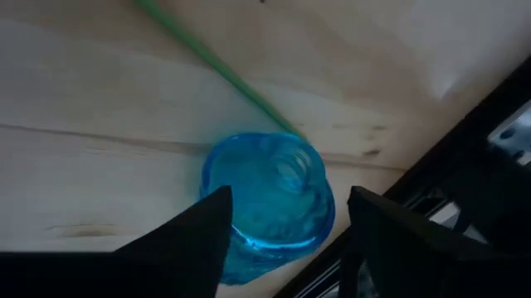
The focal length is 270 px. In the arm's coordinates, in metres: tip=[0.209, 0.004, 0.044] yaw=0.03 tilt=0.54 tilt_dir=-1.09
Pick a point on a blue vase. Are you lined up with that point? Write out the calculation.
Blue vase: at (268, 164)
Going straight down, the gripper lands at: (263, 112)
Error right in the picture ≈ -0.003 m
Error up in the picture ≈ -0.011 m
Picture right, in the arm's axes = (cos(yaw), sin(yaw)) = (cos(0.03), sin(0.03)) = (1.000, 0.030)
Picture up, in the arm's axes = (-sin(yaw), cos(yaw)) = (-0.030, 1.000)
Move = error right · picture right + error up · picture up = -0.003 · (1.000, 0.030) + (-0.011) · (-0.030, 1.000) = (-0.003, -0.011) m
Goal = tip + move = (0.209, 0.004) + (-0.003, -0.011) = (0.206, -0.007) m
Distance to move = √((-0.003)² + (-0.011)²) = 0.011 m
Lined up (within 0.02 m)? 0.011 < 0.02, so yes
